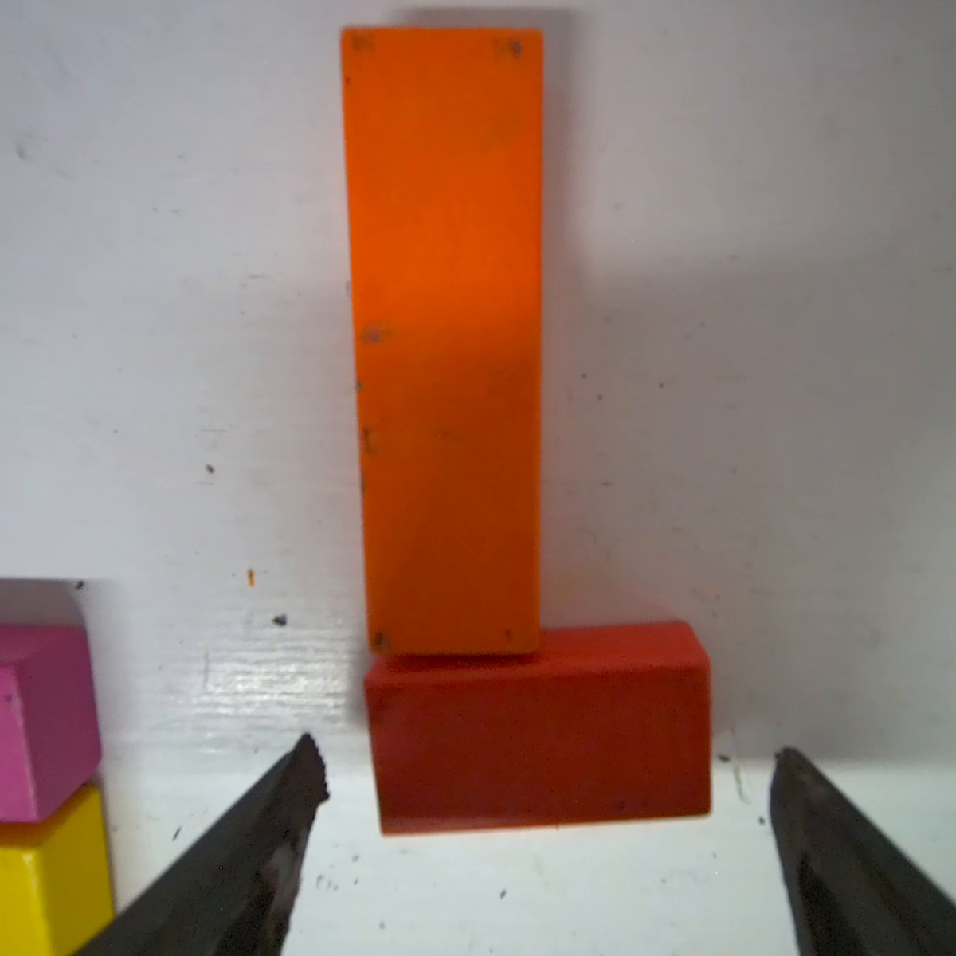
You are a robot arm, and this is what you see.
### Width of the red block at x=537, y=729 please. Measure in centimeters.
2.9 cm.

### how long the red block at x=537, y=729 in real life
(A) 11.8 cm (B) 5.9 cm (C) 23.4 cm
(B)

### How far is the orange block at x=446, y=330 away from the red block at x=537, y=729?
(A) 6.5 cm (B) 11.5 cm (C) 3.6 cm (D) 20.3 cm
(A)

